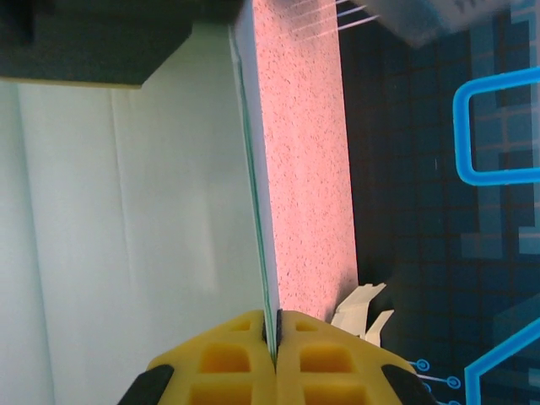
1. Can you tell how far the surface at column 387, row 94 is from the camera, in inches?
That's 18.0 in.
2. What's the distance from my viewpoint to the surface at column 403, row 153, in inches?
The depth is 18.0 in.
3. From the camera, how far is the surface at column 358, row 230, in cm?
About 50.2 cm.
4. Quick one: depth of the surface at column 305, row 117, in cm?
Maybe 36.7 cm.
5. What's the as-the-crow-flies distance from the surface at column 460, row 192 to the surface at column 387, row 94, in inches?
Estimated: 6.5 in.
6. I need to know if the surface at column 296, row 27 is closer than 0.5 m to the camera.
Yep
